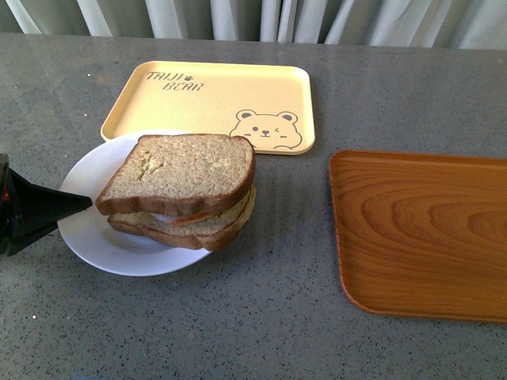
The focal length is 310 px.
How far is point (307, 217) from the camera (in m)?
0.374
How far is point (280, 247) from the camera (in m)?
0.346
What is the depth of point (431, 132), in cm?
48.1
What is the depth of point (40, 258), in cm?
33.4
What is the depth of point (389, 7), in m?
0.610
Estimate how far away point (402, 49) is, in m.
0.655
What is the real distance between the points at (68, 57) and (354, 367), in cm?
70.7
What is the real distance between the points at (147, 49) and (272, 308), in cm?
56.9
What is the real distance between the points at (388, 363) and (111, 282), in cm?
27.7
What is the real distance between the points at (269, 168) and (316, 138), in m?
0.092
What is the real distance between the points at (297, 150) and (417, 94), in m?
0.274
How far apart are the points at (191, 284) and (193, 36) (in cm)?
56.4
